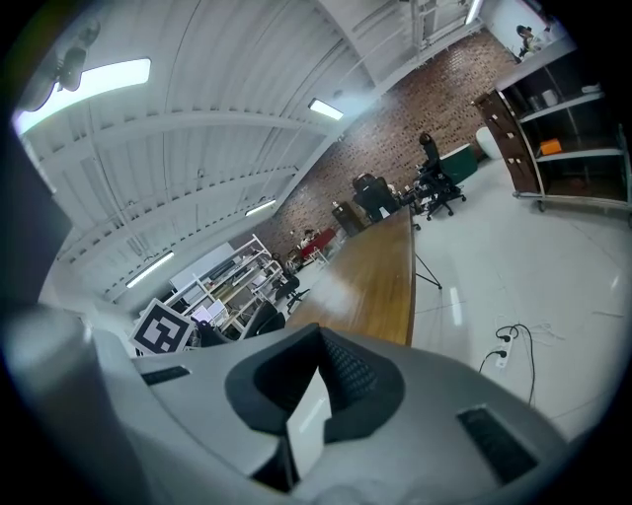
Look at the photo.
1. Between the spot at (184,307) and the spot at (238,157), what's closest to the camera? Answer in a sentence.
The spot at (238,157) is nearer the lens.
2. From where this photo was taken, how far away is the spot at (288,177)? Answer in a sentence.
That's 410 cm.
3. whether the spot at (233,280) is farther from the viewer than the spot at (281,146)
Yes.
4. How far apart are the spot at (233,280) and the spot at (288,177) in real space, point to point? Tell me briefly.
About 322 cm apart.
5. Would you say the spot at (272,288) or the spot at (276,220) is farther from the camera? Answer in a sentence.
The spot at (276,220) is further away.
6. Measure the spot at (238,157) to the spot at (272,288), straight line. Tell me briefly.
Best guess: 298 cm.
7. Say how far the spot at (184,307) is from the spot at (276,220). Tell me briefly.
approx 484 cm
